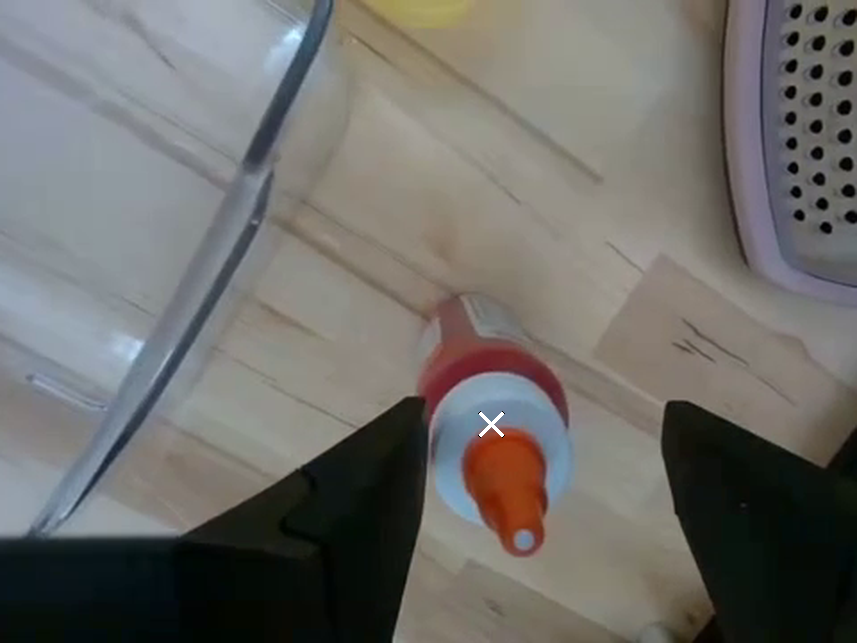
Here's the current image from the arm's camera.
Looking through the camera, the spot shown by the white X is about 10.7 cm away.
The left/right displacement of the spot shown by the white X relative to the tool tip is 1.1 cm left.
